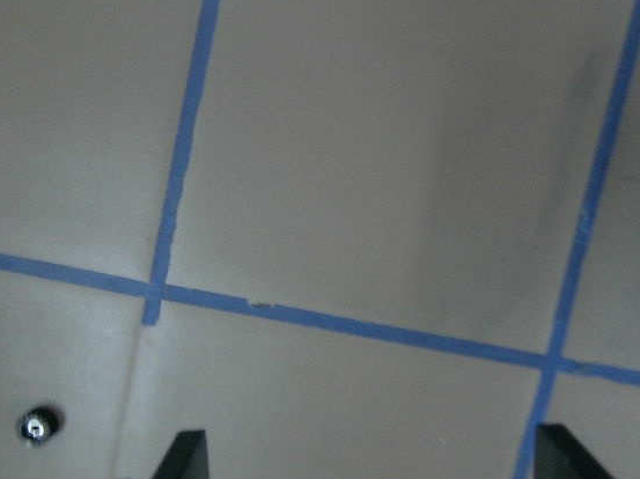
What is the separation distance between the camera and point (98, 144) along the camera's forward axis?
31.2 cm

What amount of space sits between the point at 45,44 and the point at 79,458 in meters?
0.25

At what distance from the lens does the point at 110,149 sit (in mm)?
312

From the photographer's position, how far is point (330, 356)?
326mm

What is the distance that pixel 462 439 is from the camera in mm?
333

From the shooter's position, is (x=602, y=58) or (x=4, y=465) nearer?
(x=602, y=58)

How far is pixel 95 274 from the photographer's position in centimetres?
31.9

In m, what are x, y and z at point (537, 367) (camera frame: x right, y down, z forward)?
(0.135, 0.079, 0.328)

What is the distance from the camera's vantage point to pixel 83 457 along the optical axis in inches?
13.05

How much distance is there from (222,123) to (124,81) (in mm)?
60

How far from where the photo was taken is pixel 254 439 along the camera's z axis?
1.088ft

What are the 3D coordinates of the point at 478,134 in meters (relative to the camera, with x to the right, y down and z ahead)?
(0.093, -0.062, 0.313)

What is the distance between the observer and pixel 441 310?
324mm

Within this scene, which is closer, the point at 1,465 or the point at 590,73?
the point at 590,73

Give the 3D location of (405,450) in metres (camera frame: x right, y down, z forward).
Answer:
(0.054, 0.132, 0.333)

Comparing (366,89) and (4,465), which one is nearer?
(366,89)

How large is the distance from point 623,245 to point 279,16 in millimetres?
245

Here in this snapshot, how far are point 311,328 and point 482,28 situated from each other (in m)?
0.20

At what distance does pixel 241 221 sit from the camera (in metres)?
0.32

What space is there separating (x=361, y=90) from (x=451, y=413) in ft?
0.67

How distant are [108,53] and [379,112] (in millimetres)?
158
